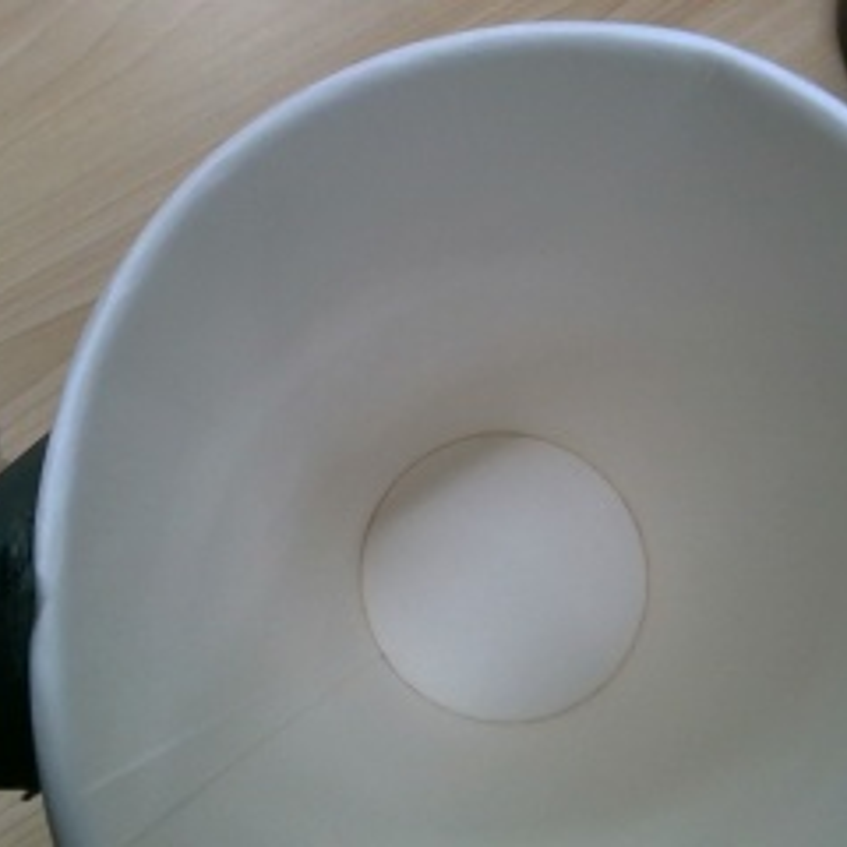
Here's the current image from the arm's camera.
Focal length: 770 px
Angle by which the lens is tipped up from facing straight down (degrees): 15°
